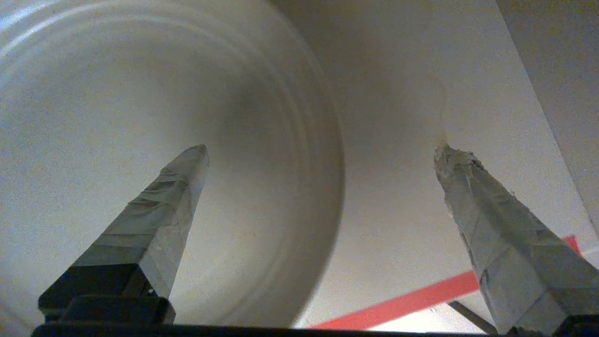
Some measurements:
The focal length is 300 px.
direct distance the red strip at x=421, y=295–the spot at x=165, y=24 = 0.18 m
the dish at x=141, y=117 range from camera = 0.16 m
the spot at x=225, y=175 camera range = 0.15 m
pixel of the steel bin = steel bin not found
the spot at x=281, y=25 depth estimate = 0.14 m
